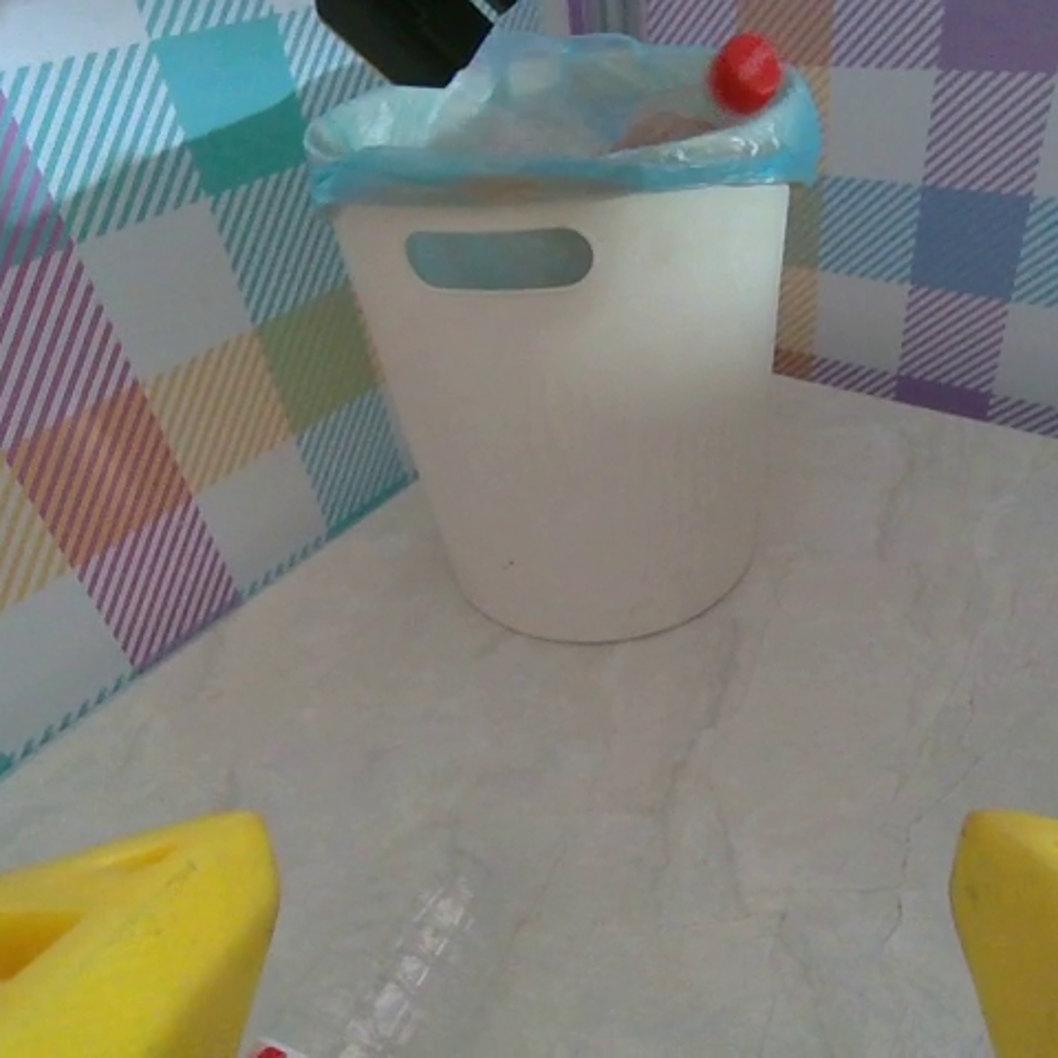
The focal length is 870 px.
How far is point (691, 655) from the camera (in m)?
0.539
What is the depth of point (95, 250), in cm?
49.5
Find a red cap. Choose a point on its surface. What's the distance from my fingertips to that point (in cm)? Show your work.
Where the fingertips would meet: pixel (614, 859), depth ≈ 9.3 cm
Red cap: pixel (743, 78), depth ≈ 46.0 cm
Ahead = object depth - fingertip depth = 46.0 - 9.3 = 36.7 cm
Right of the fingertips ≈ 7.2 cm
Down from the fingertips ≈ -27.8 cm
Total distance = sqrt(ahead^2 + right^2 + down^2) = sqrt(36.7^2 + 7.2^2 + (-27.8)^2) = 46.6 cm
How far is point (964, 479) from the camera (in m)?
0.661
